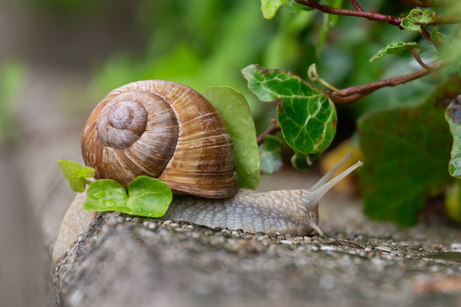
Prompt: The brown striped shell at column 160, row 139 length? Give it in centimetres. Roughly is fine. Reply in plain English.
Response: Measured along its longest side, the brown striped shell at column 160, row 139 is about 4 centimetres.

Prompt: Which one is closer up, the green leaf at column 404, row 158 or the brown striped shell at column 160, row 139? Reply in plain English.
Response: Weighing the green leaf at column 404, row 158 against the brown striped shell at column 160, row 139 for camera distance, the nearer is the brown striped shell.

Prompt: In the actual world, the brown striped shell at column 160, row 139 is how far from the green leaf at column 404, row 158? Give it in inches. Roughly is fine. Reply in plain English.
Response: The green leaf at column 404, row 158 lies at a distance from the brown striped shell at column 160, row 139 of about 3 inches.

